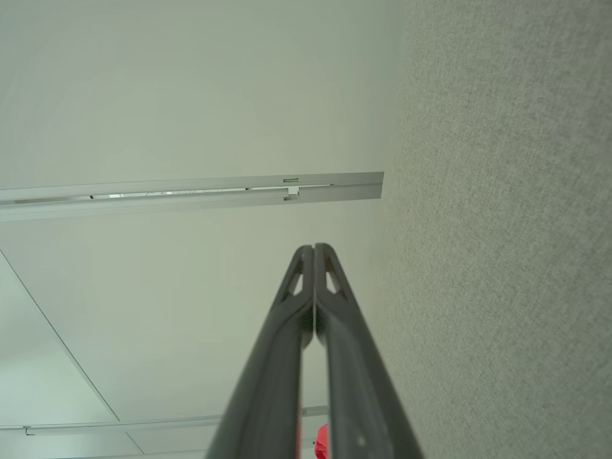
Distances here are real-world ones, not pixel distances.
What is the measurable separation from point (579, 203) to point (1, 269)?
1152mm

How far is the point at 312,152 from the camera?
70.8cm

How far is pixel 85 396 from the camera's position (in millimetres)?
1141

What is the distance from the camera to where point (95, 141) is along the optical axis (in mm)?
668

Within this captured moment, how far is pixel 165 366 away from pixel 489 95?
3.954 ft

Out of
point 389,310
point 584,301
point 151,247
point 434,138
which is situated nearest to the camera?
point 584,301

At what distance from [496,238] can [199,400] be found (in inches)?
51.95

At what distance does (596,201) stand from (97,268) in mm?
996

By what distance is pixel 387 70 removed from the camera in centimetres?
61.9

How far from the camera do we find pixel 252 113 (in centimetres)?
65.5

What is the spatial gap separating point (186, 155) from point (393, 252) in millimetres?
530

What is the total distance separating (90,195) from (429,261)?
77.9 cm

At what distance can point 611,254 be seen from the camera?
11.8 centimetres

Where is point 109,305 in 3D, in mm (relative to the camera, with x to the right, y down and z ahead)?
(-577, 225, 914)

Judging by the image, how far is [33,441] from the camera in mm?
1286

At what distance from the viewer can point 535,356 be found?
15.7 cm

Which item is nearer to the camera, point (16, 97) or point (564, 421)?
point (564, 421)

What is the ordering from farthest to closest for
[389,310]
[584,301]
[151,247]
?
[151,247]
[389,310]
[584,301]

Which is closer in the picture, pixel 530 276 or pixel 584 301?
pixel 584 301

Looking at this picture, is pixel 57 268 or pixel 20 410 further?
pixel 20 410

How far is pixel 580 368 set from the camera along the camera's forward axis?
132mm

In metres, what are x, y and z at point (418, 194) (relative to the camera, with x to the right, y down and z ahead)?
(0.102, -0.031, 0.285)

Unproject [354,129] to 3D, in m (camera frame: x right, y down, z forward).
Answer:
(0.105, -0.217, 0.684)
